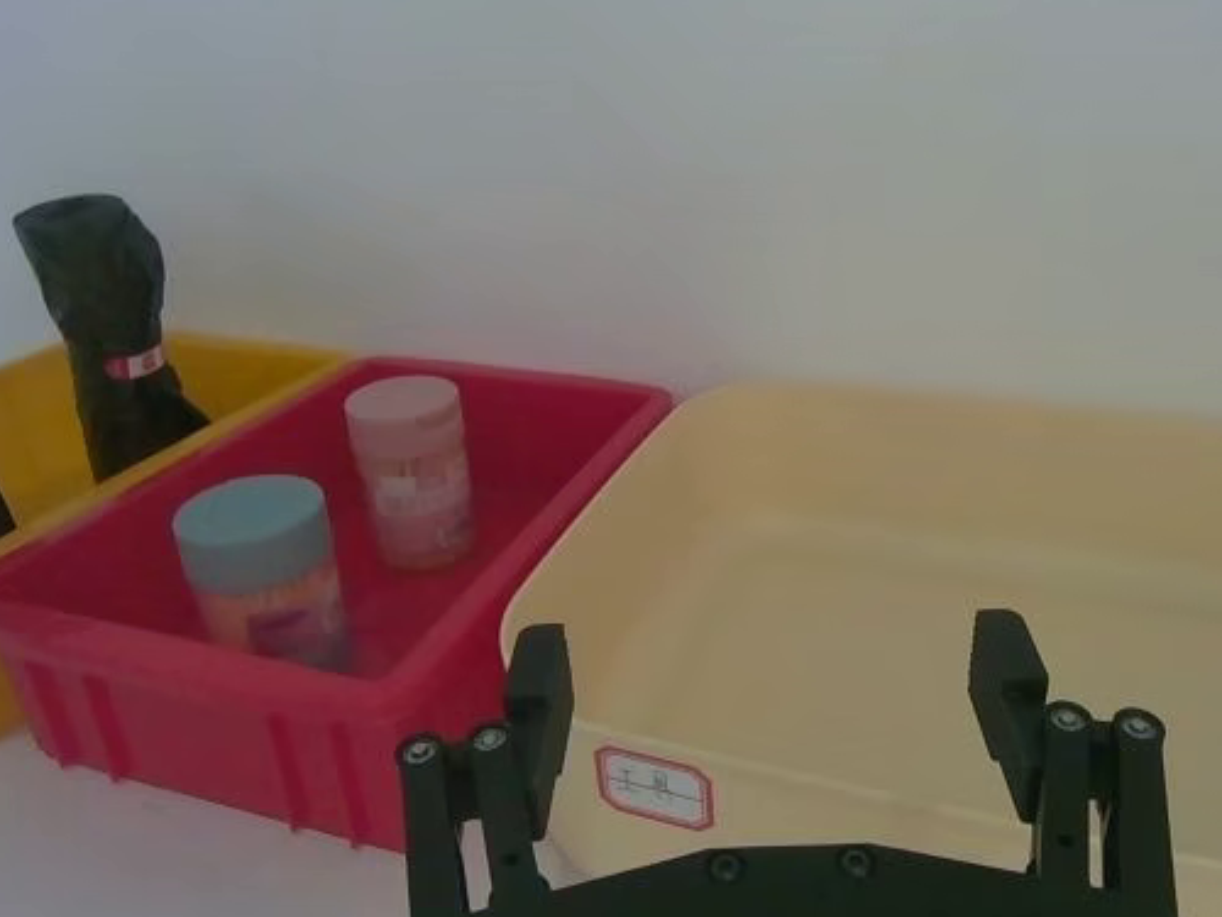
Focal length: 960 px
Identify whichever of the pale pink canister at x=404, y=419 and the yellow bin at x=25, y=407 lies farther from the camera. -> the yellow bin
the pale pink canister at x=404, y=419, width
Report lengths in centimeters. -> 4.3 cm
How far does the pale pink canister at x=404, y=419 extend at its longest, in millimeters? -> 87 mm
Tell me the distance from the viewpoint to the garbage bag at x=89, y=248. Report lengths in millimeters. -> 410 mm
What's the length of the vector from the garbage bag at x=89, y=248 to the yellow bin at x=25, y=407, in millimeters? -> 143 mm
